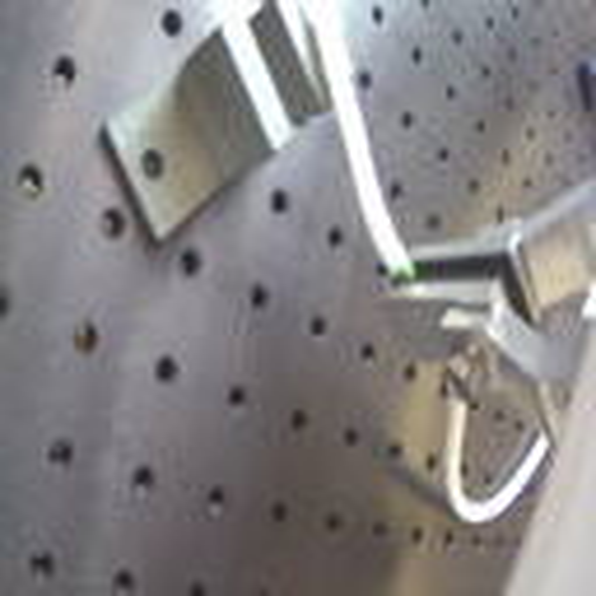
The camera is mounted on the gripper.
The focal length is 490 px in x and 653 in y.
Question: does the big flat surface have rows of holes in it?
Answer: yes, it does

Question: Compute the depth of the bracket located at column 221, row 109 in camera coordinates. [centimetres]
Answer: Roughly 12.9 centimeters.

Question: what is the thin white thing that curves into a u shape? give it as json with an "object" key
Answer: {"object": "cable or tube"}

Question: Using depth, how far is the bracket located at column 221, row 109 from the spot at pixel column 160, row 179, in centimetres?
Answer: roughly 2.2 centimeters

Question: Can you estimate how far the spot at pixel column 39, row 76 is from the spot at pixel column 11, row 207, in centimetres?
Answer: The distance is about 2.7 centimeters.

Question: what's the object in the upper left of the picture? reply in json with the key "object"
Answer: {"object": "bent metal bracket"}

